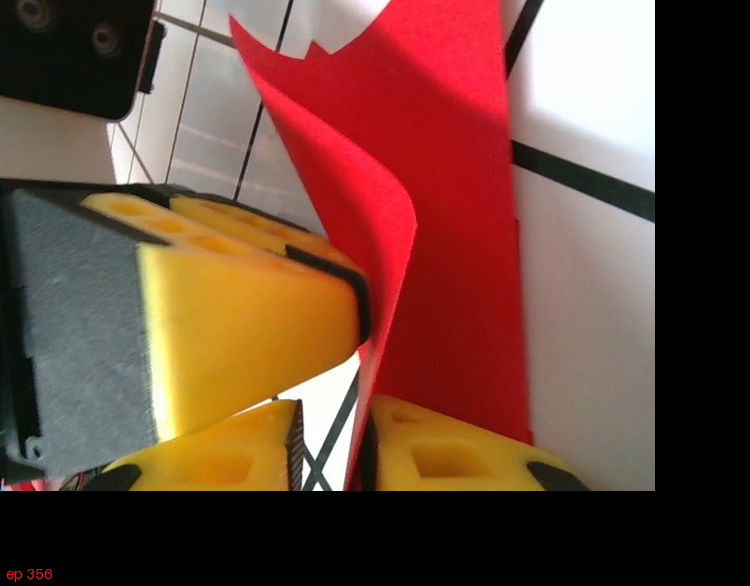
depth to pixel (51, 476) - 0.084 metres
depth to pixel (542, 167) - 0.079 metres
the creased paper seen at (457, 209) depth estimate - 0.091 metres
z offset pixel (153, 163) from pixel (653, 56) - 0.230 metres
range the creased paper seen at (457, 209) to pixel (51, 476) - 0.097 metres
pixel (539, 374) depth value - 0.076 metres
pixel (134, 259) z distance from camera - 0.071 metres
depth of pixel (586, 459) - 0.069 metres
